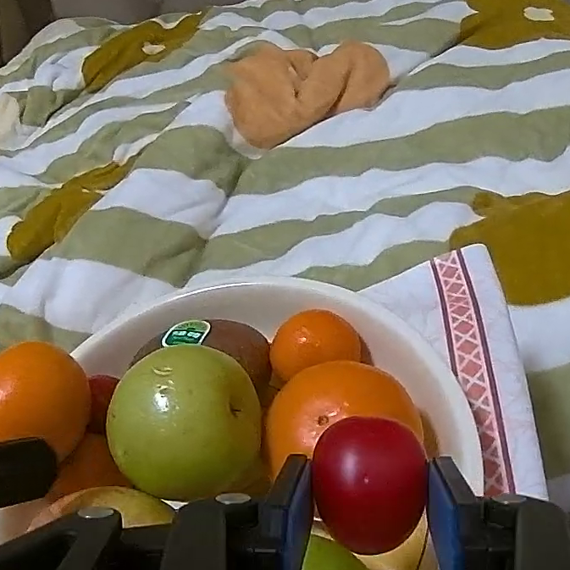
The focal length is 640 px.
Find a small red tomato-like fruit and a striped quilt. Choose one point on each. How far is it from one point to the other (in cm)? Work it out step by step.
Small red tomato-like fruit: pixel (368, 471), depth ≈ 13.0 cm
Striped quilt: pixel (345, 134), depth ≈ 73.9 cm
Offset across the image ≈ 26.2 cm
Depth offset = 73.9 - 13.0 = 60.9 cm
Distance = sqrt(offset across the image^2 + depth offset^2) = sqrt(26.2^2 + 60.9^2) = 66.3 cm
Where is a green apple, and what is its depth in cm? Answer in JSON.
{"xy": [185, 413], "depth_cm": 19.2}
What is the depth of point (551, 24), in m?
0.839
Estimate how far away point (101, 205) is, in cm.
63.4
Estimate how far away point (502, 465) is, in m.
0.236
